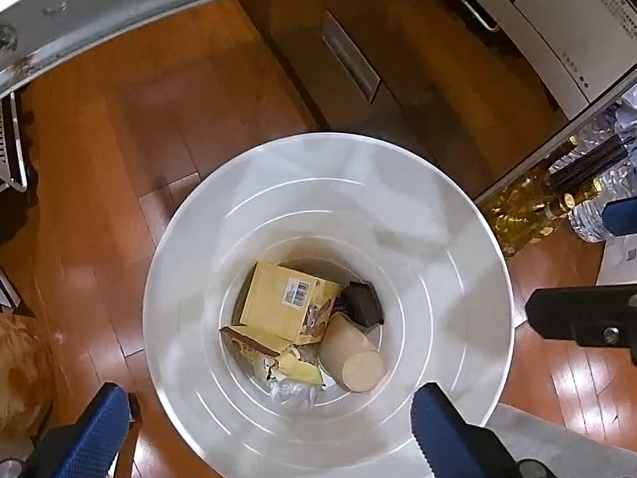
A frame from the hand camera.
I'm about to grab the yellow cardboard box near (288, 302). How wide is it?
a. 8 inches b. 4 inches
b
